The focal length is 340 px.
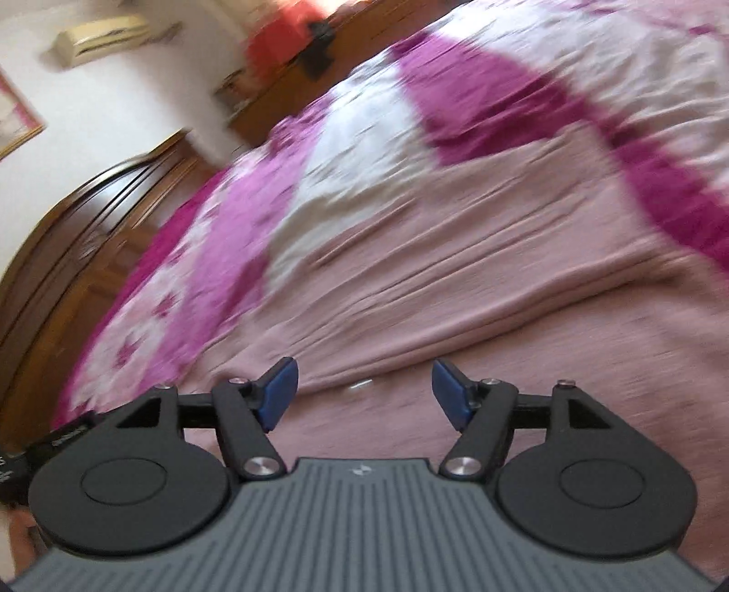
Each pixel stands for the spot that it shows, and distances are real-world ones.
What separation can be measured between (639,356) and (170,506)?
17.3cm

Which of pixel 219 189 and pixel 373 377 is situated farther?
pixel 219 189

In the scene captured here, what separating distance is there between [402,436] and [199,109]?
8.637 feet

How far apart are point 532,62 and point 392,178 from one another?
0.27 metres

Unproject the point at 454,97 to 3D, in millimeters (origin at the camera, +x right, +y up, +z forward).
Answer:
(138, 285, 447)

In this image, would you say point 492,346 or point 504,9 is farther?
point 504,9

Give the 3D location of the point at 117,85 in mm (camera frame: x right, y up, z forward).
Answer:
(-1544, 1258, 1441)

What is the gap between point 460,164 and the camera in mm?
332

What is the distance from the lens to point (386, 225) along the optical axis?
0.36 meters

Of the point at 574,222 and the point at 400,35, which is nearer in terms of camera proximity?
the point at 574,222

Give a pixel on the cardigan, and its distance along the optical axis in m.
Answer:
(456, 283), 0.238 m

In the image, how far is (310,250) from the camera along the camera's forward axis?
1.454ft

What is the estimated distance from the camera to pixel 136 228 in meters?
1.22

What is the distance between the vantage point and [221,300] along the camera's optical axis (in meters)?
0.56

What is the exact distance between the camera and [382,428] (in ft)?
0.64

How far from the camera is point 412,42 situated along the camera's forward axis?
0.97 meters

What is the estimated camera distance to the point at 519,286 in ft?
0.66

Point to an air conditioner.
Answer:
(105, 33)

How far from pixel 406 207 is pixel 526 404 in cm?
28.9
